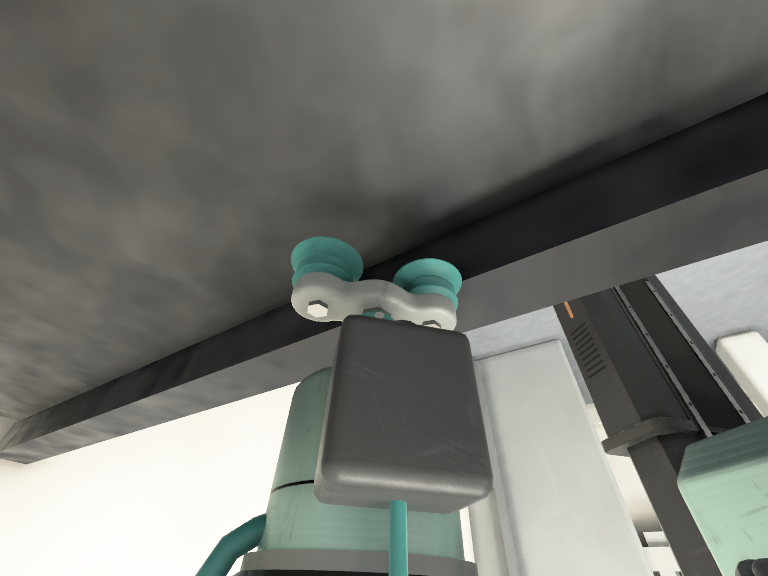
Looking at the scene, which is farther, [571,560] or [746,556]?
[571,560]

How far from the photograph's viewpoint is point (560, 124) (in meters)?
0.143

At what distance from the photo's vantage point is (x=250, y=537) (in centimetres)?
7.7

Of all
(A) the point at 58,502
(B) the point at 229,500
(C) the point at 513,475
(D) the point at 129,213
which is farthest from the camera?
(C) the point at 513,475

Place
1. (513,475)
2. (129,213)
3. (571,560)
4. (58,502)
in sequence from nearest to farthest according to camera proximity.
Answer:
(129,213)
(58,502)
(571,560)
(513,475)

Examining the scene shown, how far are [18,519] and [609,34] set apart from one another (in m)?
0.721

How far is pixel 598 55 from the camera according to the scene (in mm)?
125

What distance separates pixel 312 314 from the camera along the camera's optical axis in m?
0.134

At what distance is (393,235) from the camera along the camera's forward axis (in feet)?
0.623

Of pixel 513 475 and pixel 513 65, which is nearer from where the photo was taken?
pixel 513 65

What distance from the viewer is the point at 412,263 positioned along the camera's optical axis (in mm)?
148

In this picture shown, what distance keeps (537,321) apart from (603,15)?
181.8 centimetres

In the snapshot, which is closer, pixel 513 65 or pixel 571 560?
pixel 513 65

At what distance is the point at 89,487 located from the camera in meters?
0.475

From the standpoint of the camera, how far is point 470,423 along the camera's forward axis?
0.213ft

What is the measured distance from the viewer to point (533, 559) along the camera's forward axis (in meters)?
1.349

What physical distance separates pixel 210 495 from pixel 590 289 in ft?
2.389

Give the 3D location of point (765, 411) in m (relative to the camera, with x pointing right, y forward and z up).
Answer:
(1.849, 1.595, -0.599)

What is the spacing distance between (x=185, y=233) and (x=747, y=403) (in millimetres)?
768

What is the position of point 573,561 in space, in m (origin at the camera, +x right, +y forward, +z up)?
(0.739, 1.284, -1.067)

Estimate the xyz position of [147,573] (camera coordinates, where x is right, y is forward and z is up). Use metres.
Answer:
(-0.358, 0.498, -0.432)

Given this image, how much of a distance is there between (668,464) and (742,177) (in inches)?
19.07

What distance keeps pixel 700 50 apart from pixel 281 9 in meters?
0.155
